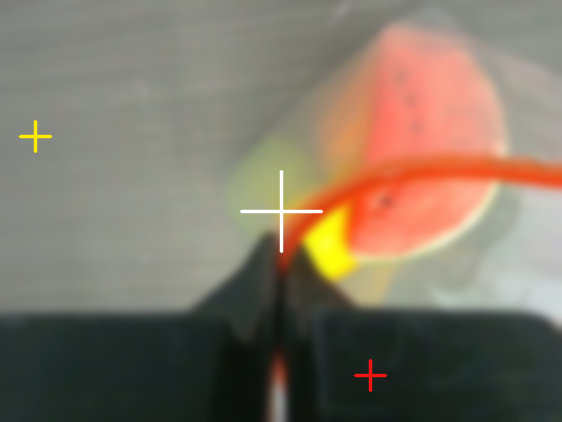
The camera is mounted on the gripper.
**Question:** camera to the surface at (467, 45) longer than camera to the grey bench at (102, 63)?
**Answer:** nope

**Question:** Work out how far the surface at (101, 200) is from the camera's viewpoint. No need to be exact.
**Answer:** roughly 42 cm

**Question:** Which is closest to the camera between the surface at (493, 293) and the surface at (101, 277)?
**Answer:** the surface at (493, 293)

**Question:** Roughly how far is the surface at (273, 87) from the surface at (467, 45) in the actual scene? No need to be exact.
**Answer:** roughly 16 cm

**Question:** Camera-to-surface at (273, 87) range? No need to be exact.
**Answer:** roughly 36 cm

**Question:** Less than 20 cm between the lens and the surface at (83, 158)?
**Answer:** nope

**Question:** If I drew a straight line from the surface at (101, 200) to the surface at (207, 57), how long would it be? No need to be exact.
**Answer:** roughly 18 cm

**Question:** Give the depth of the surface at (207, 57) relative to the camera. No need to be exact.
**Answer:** roughly 37 cm

